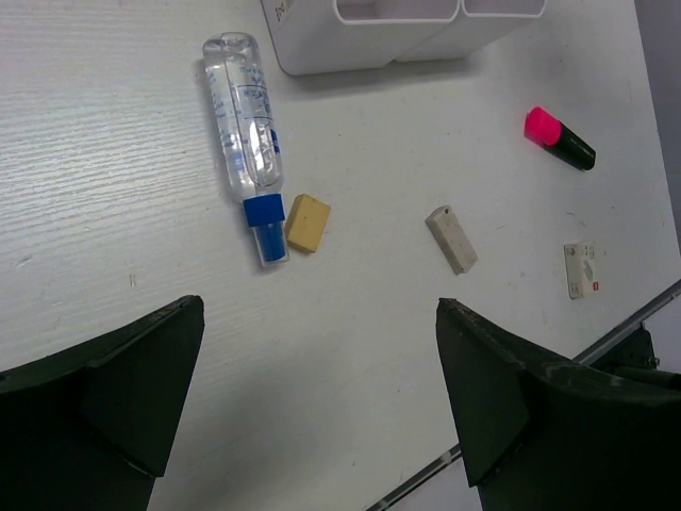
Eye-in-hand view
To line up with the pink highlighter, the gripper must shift right.
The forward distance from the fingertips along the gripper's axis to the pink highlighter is 264 millimetres.
